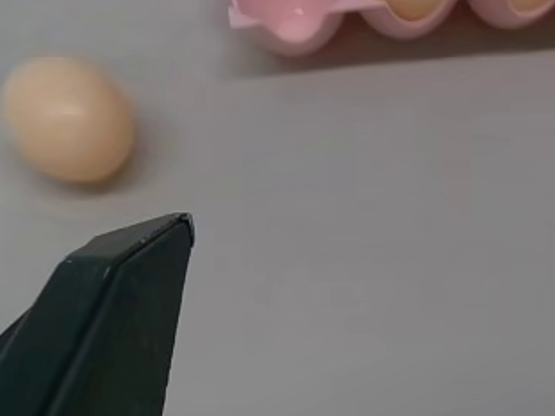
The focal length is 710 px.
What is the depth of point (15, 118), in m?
0.21
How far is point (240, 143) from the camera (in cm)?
24.8
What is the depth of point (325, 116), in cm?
25.8
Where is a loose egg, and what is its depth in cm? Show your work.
Location: (70, 120)
Endpoints: (16, 67), (119, 171)
Apparent size = √((119 − 16)² + (171 − 67)²) = 146 px
Actual size ≈ 4.5 cm
Distance = focal length × actual size ÷ apparent size = 710 × 4.5 ÷ 146 = 21.9 cm
